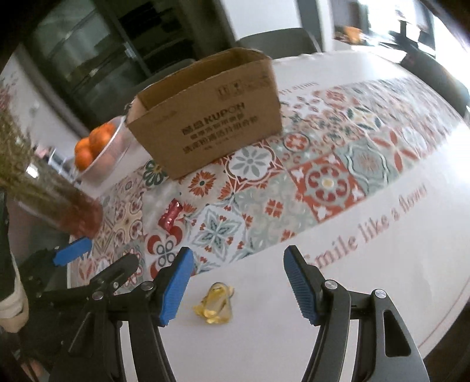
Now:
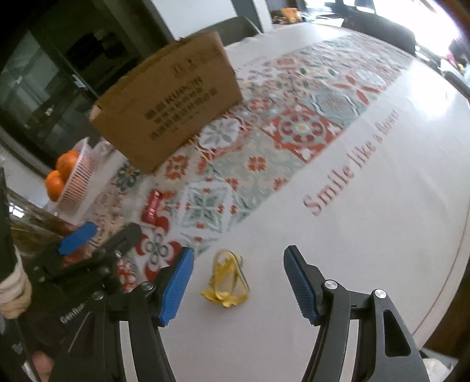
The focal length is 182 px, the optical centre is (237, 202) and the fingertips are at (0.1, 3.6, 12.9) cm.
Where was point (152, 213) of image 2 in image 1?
[169, 222]
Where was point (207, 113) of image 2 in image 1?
[243, 138]
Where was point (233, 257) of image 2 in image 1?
[225, 289]
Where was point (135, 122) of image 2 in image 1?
[170, 134]
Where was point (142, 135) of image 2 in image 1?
[175, 147]
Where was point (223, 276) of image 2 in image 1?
[215, 298]
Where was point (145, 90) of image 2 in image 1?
[186, 106]
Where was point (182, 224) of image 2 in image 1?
[193, 242]
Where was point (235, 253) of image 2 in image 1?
[229, 286]
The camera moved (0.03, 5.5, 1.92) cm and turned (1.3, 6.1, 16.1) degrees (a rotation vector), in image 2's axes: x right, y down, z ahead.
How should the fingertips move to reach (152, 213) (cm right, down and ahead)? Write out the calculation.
In image 1: (169, 222)
Lens distortion: small
With the camera's turn undone = (169, 222) rotated by (-1.3, -6.1, -16.1) degrees = (155, 249)
Shift in y = 249 - 213 = 36 px
Pixels from centre = 249 - 202 = 47 px
Depth = (focal length * move down - pixels from centre * move ahead) / shift = (182 * 5.5 - 47 * 1.92) / 36 = (1001 - 90.24) / 36 = 910.76 / 36 = 25.3 cm
Right of the camera ≈ -12.9 cm
Down from the camera ≈ 1.7 cm
Offset = (right, down, depth) - fingertips = (-12.9, 1.7, 25.3) - (0.1, 3.6, 12.9) = (-13.0, -1.9, 12.4) cm
If I closed now, would that point be between the fingertips? no
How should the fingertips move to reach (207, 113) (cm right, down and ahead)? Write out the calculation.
In image 1: (243, 138)
Lens distortion: too large to triangulate
Depth ≈ 28.5 cm
Right of the camera ≈ -5.2 cm
Down from the camera ≈ -15.4 cm
Offset = (right, down, depth) - fingertips = (-5.2, -15.4, 28.5) - (0.1, 3.6, 12.9) = (-5.3, -19.0, 15.6) cm
If I closed now, would that point be between the fingertips? no
